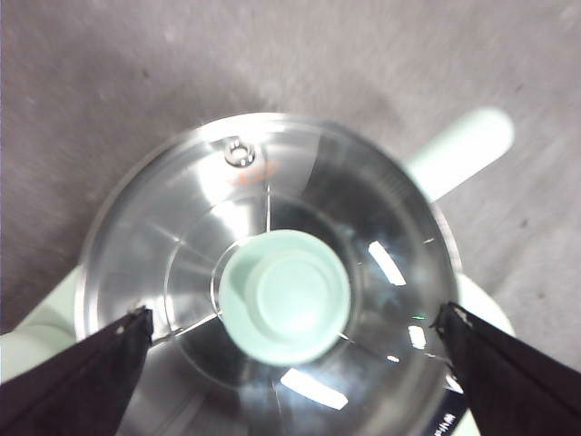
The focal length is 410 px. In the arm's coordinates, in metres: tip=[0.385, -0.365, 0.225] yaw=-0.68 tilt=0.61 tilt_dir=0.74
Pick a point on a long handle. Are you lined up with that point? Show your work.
Long handle: at (481, 136)
Spot straight below the gripper: (298, 317)
Error right in the picture ≈ 0.109 m
Error up in the picture ≈ 0.099 m
Picture right, in the arm's axes = (cos(yaw), sin(yaw)) = (cos(-0.68), sin(-0.68)) = (0.778, -0.629)
Picture up, in the arm's axes = (-sin(yaw), cos(yaw)) = (0.629, 0.778)
Move = error right · picture right + error up · picture up = 0.109 · (0.778, -0.629) + 0.099 · (0.629, 0.778) = (0.147, 0.008) m
Goal = tip + move = (0.385, -0.365) + (0.147, 0.008) = (0.532, -0.357) m
Distance to move = √(0.147² + 0.008²) = 0.147 m
Lined up (within 0.02 m)? 0.147 ≥ 0.02, so no
